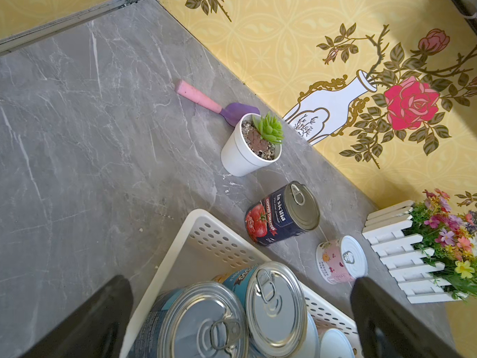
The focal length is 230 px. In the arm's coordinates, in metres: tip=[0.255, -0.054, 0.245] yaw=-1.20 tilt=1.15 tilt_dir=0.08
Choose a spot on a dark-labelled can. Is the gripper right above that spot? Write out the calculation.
Dark-labelled can: pixel (195, 325)
Spot straight below the gripper: (139, 309)
Offset right in the picture ≈ 0.044 m
Offset up in the picture ≈ -0.012 m
Picture right, in the arm's axes = (cos(yaw), sin(yaw)) = (cos(-1.20), sin(-1.20)) = (0.362, -0.932)
Picture up, in the arm's axes = (-sin(yaw), cos(yaw)) = (0.932, 0.362)
Move = offset right * picture right + offset up * picture up = 0.044 * (0.362, -0.932) + (-0.012) * (0.932, 0.362) = (0.005, -0.045) m
Goal = tip + move = (0.255, -0.054) + (0.005, -0.045) = (0.260, -0.099) m
Length of the move = sqrt(0.005^2 + (-0.045)^2) = 0.045 m
Lined up (within 0.02 m)? 0.045 >= 0.02, so no
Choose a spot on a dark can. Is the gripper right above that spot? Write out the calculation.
Dark can: pixel (283, 216)
Spot straight below the gripper: (139, 309)
Offset right in the picture ≈ 0.178 m
Offset up in the picture ≈ 0.113 m
Picture right, in the arm's axes = (cos(yaw), sin(yaw)) = (cos(-1.20), sin(-1.20)) = (0.362, -0.932)
Picture up, in the arm's axes = (-sin(yaw), cos(yaw)) = (0.932, 0.362)
Move = offset right * picture right + offset up * picture up = 0.178 * (0.362, -0.932) + 0.113 * (0.932, 0.362) = (0.170, -0.125) m
Goal = tip + move = (0.255, -0.054) + (0.170, -0.125) = (0.425, -0.179) m
Length of the move = sqrt(0.170^2 + (-0.125)^2) = 0.211 m
Lined up (within 0.02 m)? 0.211 >= 0.02, so no
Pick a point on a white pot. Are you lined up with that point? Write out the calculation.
White pot: pixel (241, 161)
Spot straight below the gripper: (139, 309)
Offset right in the picture ≈ 0.131 m
Offset up in the picture ≈ 0.209 m
Picture right, in the arm's axes = (cos(yaw), sin(yaw)) = (cos(-1.20), sin(-1.20)) = (0.362, -0.932)
Picture up, in the arm's axes = (-sin(yaw), cos(yaw)) = (0.932, 0.362)
Move = offset right * picture right + offset up * picture up = 0.131 * (0.362, -0.932) + 0.209 * (0.932, 0.362) = (0.242, -0.046) m
Goal = tip + move = (0.255, -0.054) + (0.242, -0.046) = (0.497, -0.100) m
Length of the move = sqrt(0.242^2 + (-0.046)^2) = 0.246 m
Lined up (within 0.02 m)? 0.246 >= 0.02, so no
